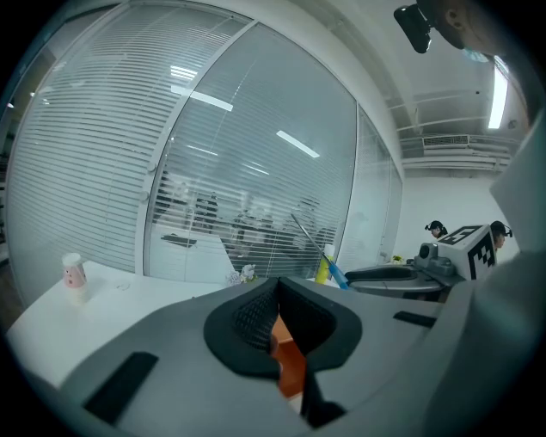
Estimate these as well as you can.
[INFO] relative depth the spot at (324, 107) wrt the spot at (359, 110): -0.247 metres
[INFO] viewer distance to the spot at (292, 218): 0.629 metres
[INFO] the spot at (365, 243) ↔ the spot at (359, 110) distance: 1.324 metres
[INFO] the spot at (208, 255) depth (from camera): 0.456 metres
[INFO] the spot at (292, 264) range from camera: 0.670 metres
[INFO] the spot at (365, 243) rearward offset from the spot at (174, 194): 0.724 metres
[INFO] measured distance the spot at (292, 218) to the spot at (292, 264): 0.253 metres
